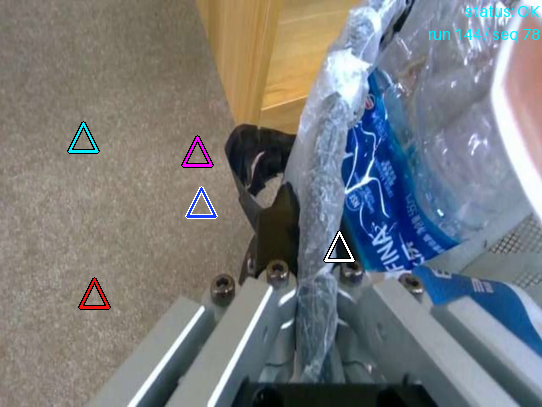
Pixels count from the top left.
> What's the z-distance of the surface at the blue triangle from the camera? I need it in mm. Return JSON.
{"value_mm": 462}
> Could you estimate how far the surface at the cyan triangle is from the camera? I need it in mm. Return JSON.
{"value_mm": 456}
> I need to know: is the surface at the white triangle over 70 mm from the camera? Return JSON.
{"value": true}
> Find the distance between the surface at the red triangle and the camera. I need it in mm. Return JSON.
{"value_mm": 390}
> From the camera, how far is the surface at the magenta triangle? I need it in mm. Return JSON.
{"value_mm": 489}
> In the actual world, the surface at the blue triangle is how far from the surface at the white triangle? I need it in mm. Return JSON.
{"value_mm": 379}
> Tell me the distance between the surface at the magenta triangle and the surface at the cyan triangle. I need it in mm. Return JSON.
{"value_mm": 187}
